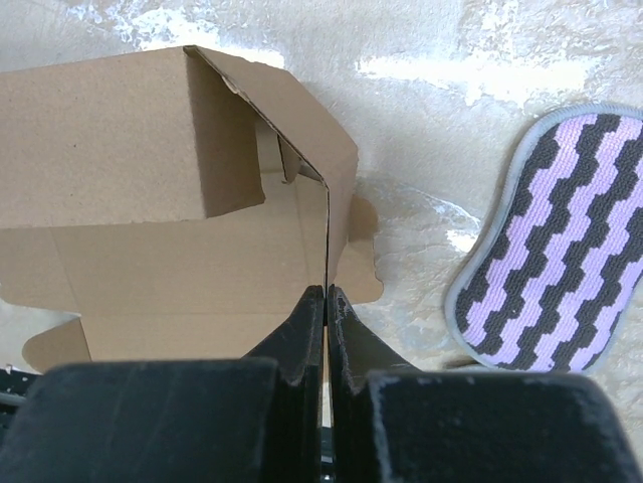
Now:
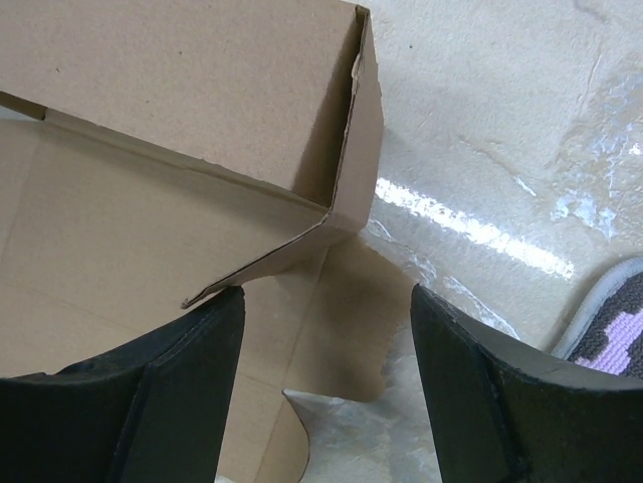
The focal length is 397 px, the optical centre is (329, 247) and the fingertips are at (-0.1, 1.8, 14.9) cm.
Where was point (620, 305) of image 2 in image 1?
[536, 163]
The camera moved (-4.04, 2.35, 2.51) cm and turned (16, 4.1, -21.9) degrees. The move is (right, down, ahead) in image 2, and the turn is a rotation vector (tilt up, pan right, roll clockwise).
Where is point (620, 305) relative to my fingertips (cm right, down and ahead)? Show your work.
In image 1: (536, 163)
Lens distortion: small
Corrected for the turn = (536, 163) rotated by (-16, -4.1, 21.9) degrees = (498, 349)
Disparity in x = 498 - 620 = -122 px
Pixels from centre = 498 - 329 = 169 px
Depth = (focal length * move right - pixels from centre * move ahead) / disparity = (397 * (-4.04) - 169 * 2.51) / (-122) = (-1603.88 - 424.19) / (-122) = -2028.07 / (-122) = 16.6 cm
Right of the camera: about 12.4 cm
Down from the camera: about 2.5 cm
Offset = (right, down, depth) - fingertips = (12.4, 2.5, 16.6) - (-0.1, 1.8, 14.9) = (12.5, 0.7, 1.7) cm
Between the fingers? no
